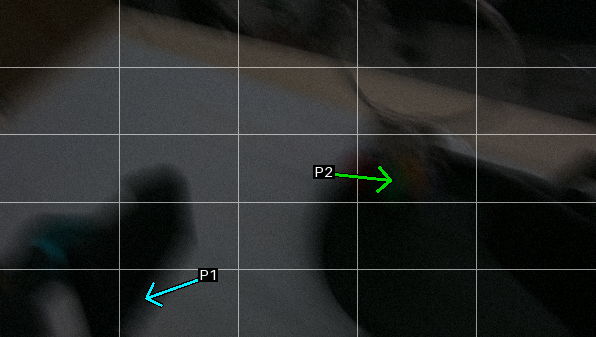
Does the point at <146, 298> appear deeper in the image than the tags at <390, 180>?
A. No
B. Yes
A
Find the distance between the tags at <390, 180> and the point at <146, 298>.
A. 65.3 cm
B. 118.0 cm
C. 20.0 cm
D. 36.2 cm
C
